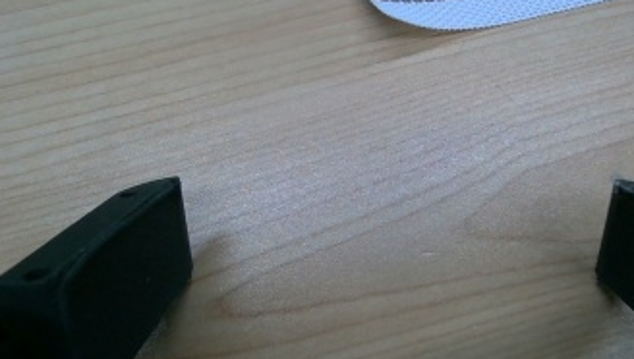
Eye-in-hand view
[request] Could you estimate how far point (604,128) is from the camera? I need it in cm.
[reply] About 10.6 cm
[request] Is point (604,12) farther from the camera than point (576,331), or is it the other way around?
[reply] Point (604,12)
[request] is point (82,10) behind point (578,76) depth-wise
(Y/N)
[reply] Y
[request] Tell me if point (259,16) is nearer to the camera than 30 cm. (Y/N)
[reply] Y
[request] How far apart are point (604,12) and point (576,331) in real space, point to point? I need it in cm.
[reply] About 9.9 cm
